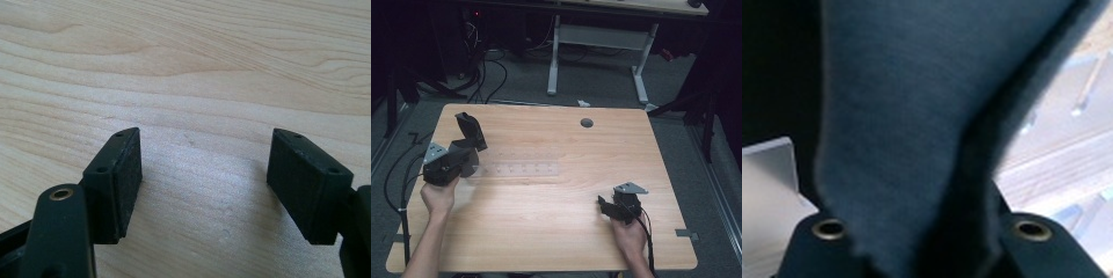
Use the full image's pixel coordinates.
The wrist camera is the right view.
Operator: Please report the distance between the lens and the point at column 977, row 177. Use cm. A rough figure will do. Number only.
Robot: 7
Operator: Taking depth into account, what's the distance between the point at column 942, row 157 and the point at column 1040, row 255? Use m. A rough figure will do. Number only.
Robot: 0.02
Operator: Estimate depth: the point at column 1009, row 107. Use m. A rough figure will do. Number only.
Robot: 0.07
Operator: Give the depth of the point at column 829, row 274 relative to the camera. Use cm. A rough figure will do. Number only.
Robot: 7
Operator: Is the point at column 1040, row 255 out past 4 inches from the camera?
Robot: no
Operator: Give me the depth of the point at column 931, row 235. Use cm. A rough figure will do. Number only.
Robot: 7
